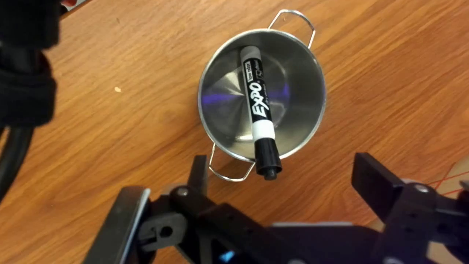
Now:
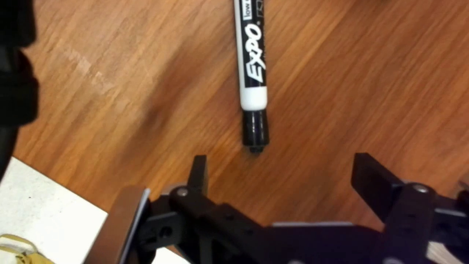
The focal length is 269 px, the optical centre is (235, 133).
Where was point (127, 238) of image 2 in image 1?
on the gripper
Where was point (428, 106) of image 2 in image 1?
hidden
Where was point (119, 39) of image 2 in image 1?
[43, 151]
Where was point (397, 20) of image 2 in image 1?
[236, 191]
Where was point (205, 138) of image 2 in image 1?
[84, 229]
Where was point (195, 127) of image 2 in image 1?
[79, 219]
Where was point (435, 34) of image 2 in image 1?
[258, 205]
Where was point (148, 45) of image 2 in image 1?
[63, 160]
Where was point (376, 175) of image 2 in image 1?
on the gripper
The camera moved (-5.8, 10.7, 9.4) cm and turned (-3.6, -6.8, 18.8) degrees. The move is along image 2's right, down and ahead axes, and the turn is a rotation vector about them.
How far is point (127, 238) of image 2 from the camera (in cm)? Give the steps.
Same point in image 1: it moves with the camera, so can't triangulate
Estimated depth ≈ 8.3 cm
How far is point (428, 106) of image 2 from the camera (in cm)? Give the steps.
Same point in image 1: hidden, so can't triangulate
Estimated depth ≈ 19.1 cm
